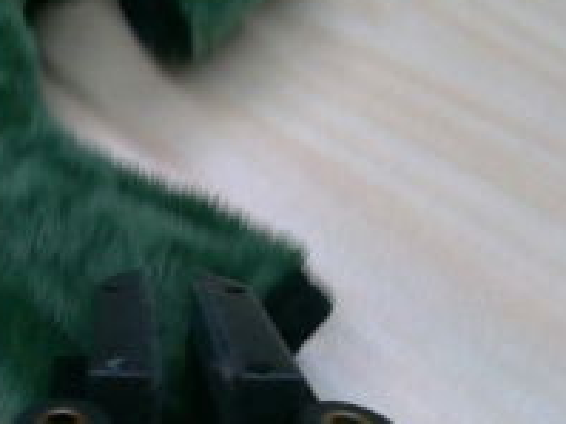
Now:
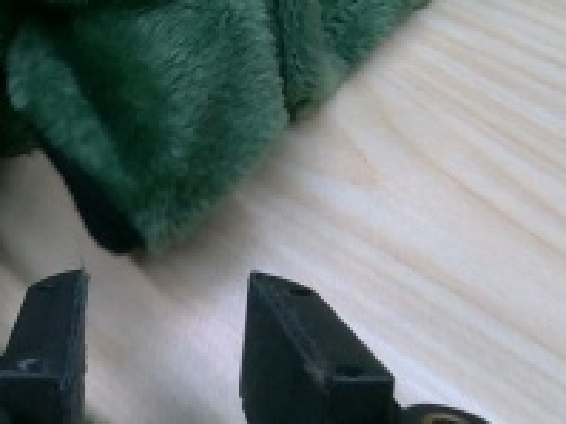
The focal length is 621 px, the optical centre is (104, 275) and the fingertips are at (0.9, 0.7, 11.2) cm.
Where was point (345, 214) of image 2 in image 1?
[351, 40]
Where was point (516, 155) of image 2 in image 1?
out of view
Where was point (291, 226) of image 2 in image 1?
[305, 48]
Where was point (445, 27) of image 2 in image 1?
out of view
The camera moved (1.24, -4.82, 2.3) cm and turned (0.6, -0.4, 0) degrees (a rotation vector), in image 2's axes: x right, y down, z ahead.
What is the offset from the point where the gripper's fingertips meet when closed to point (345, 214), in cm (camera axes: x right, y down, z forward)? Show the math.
Same point in image 1: (351, 40)
Lens distortion: small
Without the rotation = (351, 40) rotated by (-0.6, 0.4, 0) degrees = (355, 47)
Parallax in y = 47 - 214 = -167 px
Pixels from centre = 47 - 275 = -228 px
Depth = (focal length × move down - pixels from centre × move ahead) / parallax = (621 × (-4.82) - (-228) × 2.3) / (-167) = (-2993.22 - (-524.4)) / (-167) = -2468.82 / (-167) = 14.8 cm
Right of the camera = (x - centre x) × depth / focal length = (345 - 104) × 14.8 / 621 = 5.7 cm
Down from the camera = (y - centre y) × depth / focal length = (214 - 275) × 14.8 / 621 = -1.5 cm
From the fingertips = (right, down, depth) - fingertips = (5.7, -1.5, 14.8) - (0.9, 0.7, 11.2) = (4.8, -2.2, 3.6) cm
Is that point where the fingertips would close? no
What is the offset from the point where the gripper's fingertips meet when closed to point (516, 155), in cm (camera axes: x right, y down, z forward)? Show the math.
Same point in image 1: out of view, so can't triangulate
Estimated depth ≈ 14.9 cm
Right of the camera = (x - centre x) × depth / focal length = (516 - 104) × 14.9 / 621 = 9.9 cm
Down from the camera = (y - centre y) × depth / focal length = (155 - 275) × 14.9 / 621 = -2.9 cm
From the fingertips = (right, down, depth) - fingertips = (9.9, -2.9, 14.9) - (0.9, 0.7, 11.2) = (9.0, -3.6, 3.7) cm
Is that point where the fingertips would close? no
